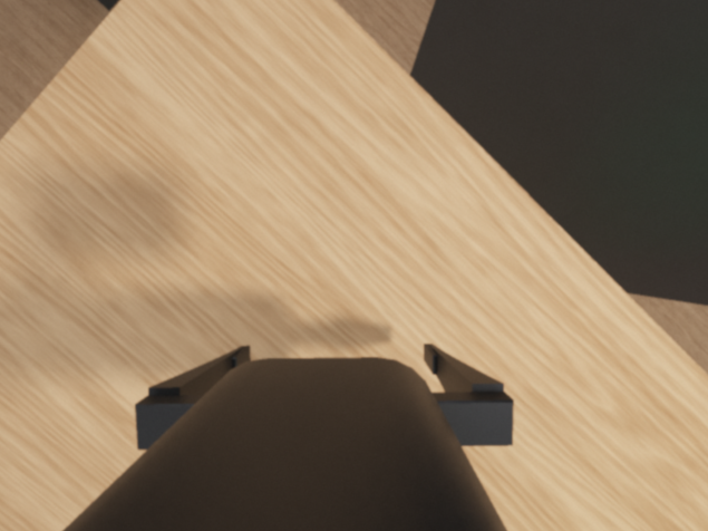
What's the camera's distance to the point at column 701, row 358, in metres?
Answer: 1.138 m.
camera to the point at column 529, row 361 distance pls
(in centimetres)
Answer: 17.2 cm.
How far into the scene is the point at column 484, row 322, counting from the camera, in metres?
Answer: 0.170 m.
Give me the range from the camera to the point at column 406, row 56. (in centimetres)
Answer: 105.5 cm.
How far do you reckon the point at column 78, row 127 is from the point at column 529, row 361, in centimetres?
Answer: 31.0 cm.
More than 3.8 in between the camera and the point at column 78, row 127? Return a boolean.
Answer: True
